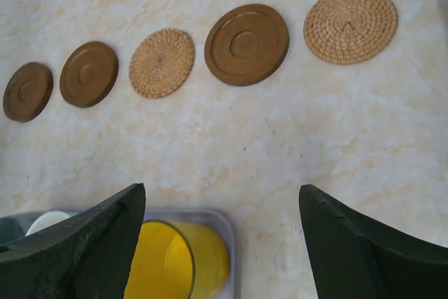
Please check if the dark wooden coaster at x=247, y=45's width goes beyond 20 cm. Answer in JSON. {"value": false}
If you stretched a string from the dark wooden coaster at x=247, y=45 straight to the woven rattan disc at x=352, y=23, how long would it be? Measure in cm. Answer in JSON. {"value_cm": 12}
